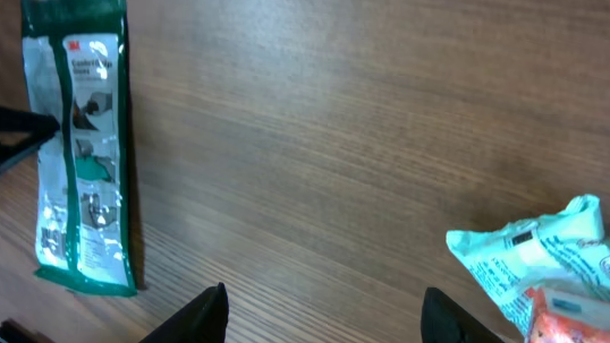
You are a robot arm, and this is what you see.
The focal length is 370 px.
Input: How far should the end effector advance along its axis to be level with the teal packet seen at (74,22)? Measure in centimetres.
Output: 28.6 centimetres
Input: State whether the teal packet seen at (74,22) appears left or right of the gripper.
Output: Left
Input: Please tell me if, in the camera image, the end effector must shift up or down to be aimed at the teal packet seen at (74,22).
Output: Up
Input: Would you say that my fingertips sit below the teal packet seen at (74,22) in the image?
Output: Yes
